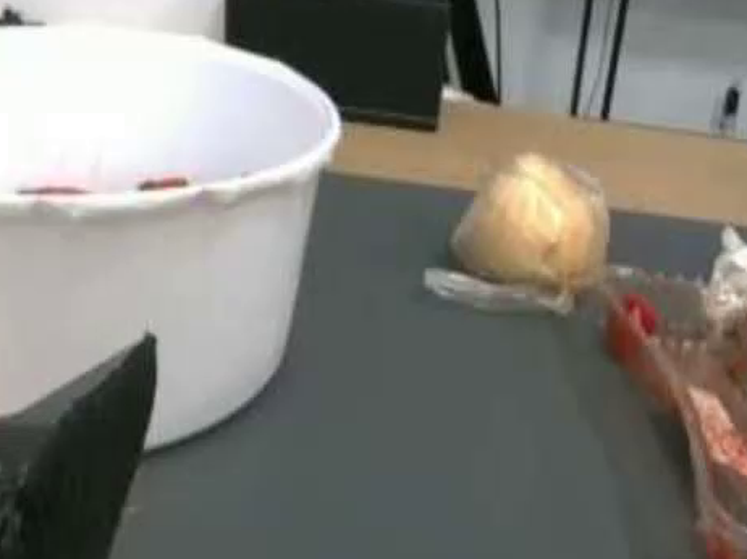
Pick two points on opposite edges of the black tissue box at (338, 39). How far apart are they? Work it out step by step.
Actual span ≈ 19.4 cm
Edge pixels: (226, 18), (445, 60)
Span in the image = √((445 - 226)² + (60 - 18)²) = 223 px
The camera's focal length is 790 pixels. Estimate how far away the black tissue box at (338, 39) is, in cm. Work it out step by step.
Depth = focal length · actual span / span in the image = 790 · 19.4 / 223 = 68.7 cm
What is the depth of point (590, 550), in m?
0.32
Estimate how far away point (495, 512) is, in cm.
32.9
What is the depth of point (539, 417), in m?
0.39
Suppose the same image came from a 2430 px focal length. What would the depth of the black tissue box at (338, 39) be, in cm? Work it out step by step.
Depth = focal length · actual span / span in the image = 2430 · 19.4 / 223 = 211.4 cm
